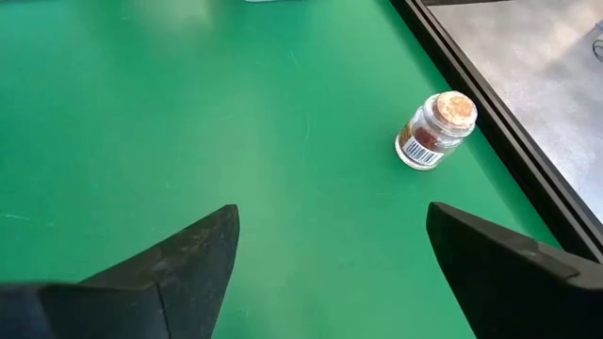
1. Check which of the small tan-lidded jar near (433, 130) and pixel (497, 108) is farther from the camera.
pixel (497, 108)
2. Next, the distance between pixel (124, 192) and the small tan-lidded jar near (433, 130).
21.8 centimetres
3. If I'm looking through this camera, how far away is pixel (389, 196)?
23.7 centimetres
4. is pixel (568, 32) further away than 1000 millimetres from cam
yes
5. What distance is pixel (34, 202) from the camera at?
19.2 centimetres
